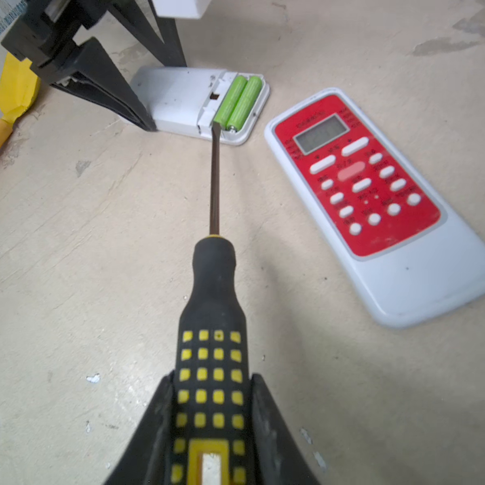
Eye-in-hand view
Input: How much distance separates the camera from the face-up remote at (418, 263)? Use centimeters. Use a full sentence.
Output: The face-up remote at (418, 263) lies at roughly 12.1 centimeters from the camera.
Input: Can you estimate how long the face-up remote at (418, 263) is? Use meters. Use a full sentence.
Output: Measured end to end, the face-up remote at (418, 263) is approximately 0.131 meters.
